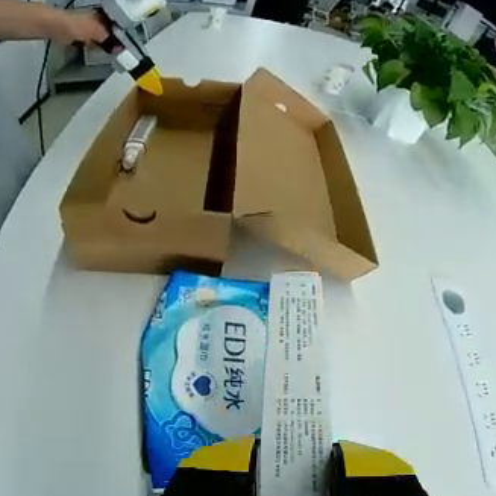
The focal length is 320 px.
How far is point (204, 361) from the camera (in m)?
0.23
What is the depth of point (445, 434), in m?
0.30
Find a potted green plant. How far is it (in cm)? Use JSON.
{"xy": [431, 78], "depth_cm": 47.6}
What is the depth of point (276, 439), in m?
0.11
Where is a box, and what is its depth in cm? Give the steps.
Location: (296, 423)
Opposite edges: (264, 389), (328, 392)
Apparent span = √((328 - 264)² + (392 - 389)²) = 64 px
Real span ≈ 2.5 cm
Distance = focal length · real span / apparent span = 320 · 2.5 / 64 = 12.5 cm
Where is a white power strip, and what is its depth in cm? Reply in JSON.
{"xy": [483, 389], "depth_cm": 34.8}
